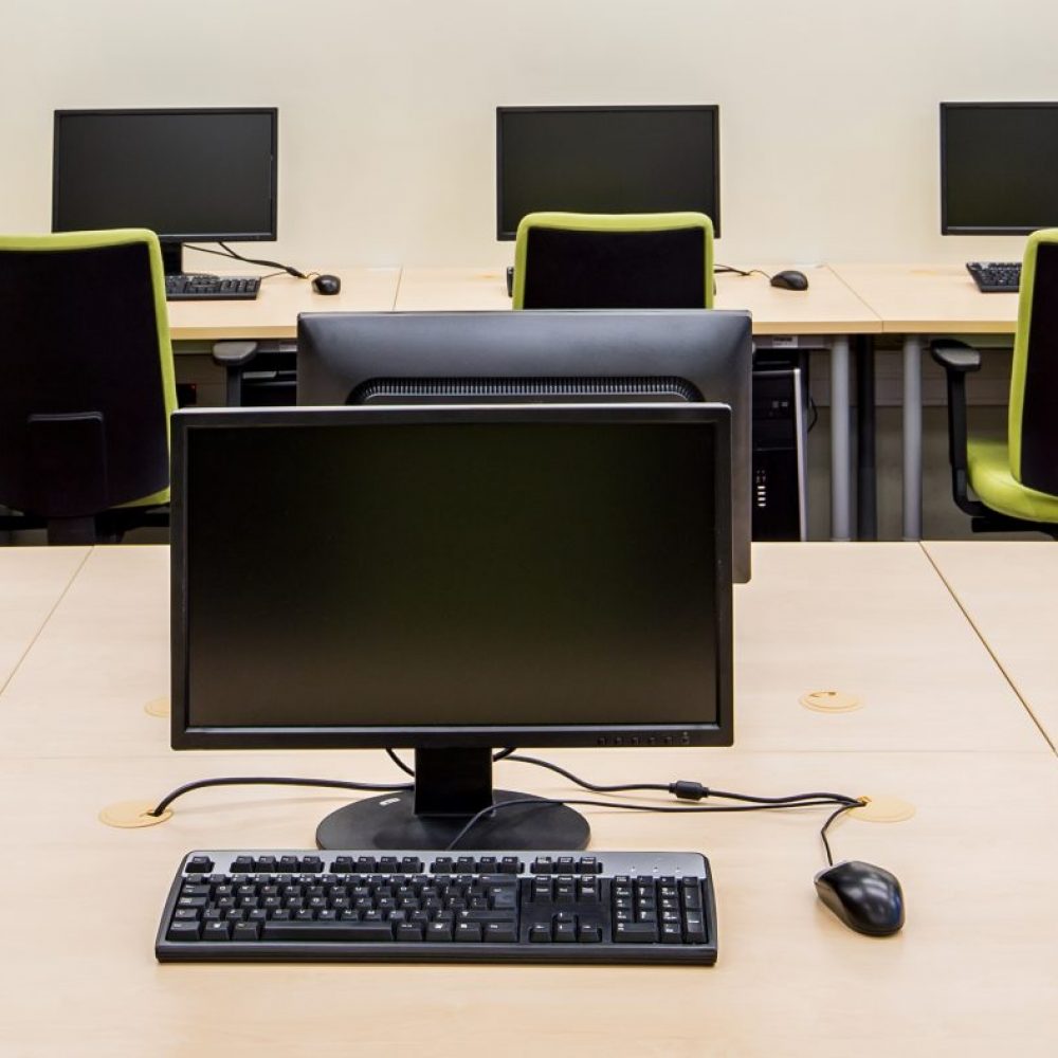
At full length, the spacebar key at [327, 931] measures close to 0.11 metres.
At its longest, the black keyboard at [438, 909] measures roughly 0.47 metres.
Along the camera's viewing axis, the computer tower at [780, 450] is 4.78 metres out.
